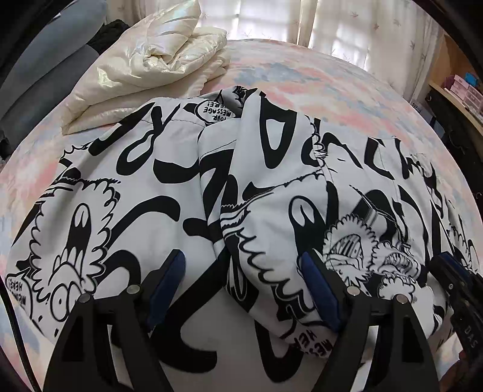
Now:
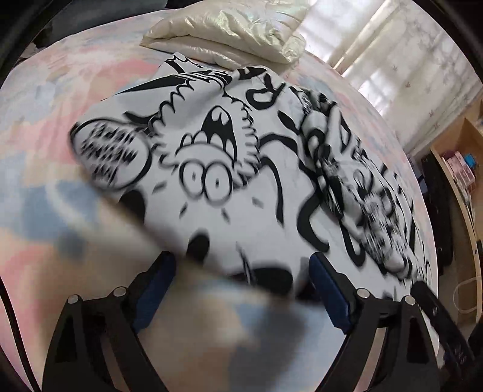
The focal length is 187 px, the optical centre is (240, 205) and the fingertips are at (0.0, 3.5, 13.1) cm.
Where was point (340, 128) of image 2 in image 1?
[261, 125]
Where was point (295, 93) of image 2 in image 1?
[194, 111]
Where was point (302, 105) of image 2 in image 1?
[201, 123]
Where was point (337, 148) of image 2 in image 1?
[258, 166]
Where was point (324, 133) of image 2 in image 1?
[232, 151]
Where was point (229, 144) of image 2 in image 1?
[79, 256]
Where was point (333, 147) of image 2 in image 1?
[242, 171]
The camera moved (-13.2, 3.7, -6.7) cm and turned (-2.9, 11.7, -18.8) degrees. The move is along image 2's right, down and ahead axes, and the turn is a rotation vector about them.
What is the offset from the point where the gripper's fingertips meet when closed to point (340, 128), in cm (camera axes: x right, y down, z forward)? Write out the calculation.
Same point in image 1: (261, 125)
Lens distortion: too large to triangulate
Depth by eye ≈ 22.7 cm
Right of the camera ≈ 14.5 cm
Down from the camera ≈ -11.2 cm
Offset = (right, down, depth) − fingertips = (14.5, -11.2, 22.7) − (0.0, 3.5, 13.1) = (14.5, -14.7, 9.6) cm
Between the fingers? no
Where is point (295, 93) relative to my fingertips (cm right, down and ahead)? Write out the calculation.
Same point in image 1: (194, 111)
Lens distortion: too large to triangulate
Depth by eye ≈ 23.5 cm
Right of the camera ≈ 8.3 cm
Down from the camera ≈ -16.7 cm
Offset = (right, down, depth) − fingertips = (8.3, -16.7, 23.5) − (0.0, 3.5, 13.1) = (8.3, -20.2, 10.4) cm
Between the fingers? no
